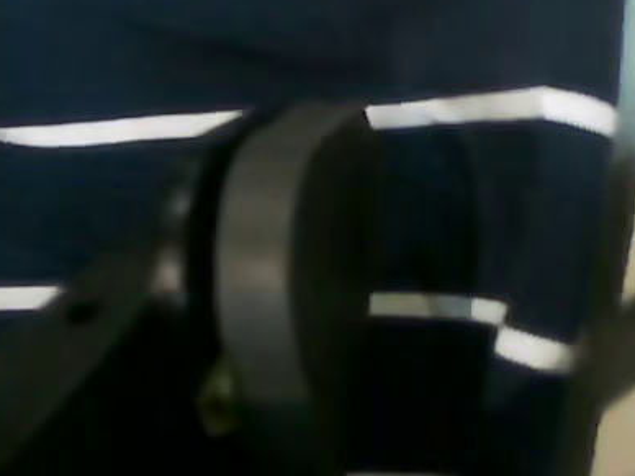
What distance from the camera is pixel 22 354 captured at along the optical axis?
0.081 meters

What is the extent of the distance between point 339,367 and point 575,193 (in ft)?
0.104

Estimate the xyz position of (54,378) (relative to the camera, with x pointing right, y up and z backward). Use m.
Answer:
(-0.020, -0.011, -0.077)

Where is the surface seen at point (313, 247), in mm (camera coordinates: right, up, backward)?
(0, -1, -90)

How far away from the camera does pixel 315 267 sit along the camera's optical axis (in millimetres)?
91

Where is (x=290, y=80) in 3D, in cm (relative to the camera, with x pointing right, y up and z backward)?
(-0.3, 2.1, -12.7)

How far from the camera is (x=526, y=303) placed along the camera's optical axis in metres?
0.098

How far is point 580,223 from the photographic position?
0.096 m

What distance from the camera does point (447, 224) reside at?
0.119 m

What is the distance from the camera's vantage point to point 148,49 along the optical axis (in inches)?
5.33

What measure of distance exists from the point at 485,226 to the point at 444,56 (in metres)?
0.022

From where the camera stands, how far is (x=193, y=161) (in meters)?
0.094

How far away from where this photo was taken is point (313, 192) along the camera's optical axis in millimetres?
90

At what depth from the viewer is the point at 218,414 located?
0.305 ft

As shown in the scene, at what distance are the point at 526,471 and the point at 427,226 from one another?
3.6cm

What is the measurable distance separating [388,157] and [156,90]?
36 mm
